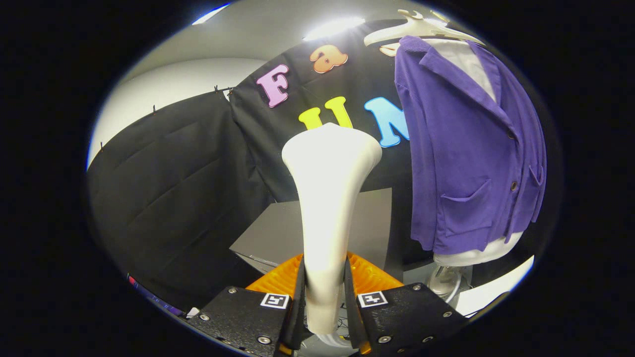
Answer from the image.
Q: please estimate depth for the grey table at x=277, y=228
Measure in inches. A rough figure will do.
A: 19 in
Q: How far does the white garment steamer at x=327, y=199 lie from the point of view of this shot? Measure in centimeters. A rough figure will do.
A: 12 cm
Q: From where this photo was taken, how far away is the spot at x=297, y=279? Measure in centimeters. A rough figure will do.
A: 9 cm
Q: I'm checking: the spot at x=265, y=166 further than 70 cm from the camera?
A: yep
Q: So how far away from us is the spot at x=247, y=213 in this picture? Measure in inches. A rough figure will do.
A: 40 in
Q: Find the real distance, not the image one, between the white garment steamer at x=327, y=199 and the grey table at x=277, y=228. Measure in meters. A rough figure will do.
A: 0.43 m
